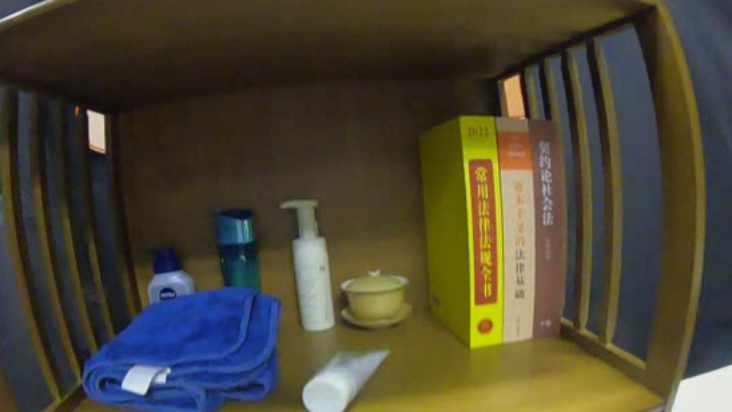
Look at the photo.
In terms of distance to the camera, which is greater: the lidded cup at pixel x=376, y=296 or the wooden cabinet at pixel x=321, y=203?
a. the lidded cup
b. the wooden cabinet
b. the wooden cabinet
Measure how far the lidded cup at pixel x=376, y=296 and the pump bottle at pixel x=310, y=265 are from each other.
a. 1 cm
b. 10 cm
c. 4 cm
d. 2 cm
b. 10 cm
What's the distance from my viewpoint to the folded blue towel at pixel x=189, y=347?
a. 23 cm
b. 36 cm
b. 36 cm
